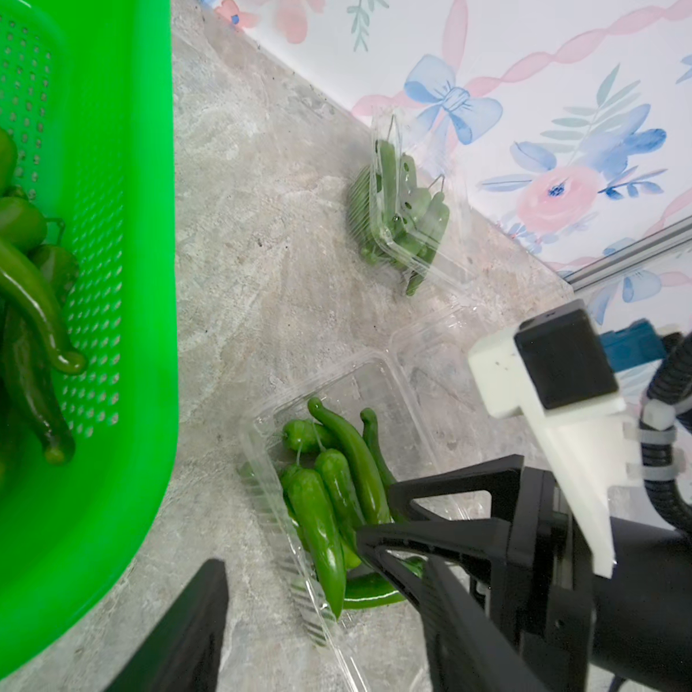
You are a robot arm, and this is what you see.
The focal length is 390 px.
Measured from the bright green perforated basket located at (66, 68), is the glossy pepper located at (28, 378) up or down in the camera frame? Down.
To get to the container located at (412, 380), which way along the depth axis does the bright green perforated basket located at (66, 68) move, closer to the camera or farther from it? Farther.
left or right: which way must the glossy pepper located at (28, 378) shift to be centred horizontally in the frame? Right.
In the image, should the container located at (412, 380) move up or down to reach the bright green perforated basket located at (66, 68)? Up.
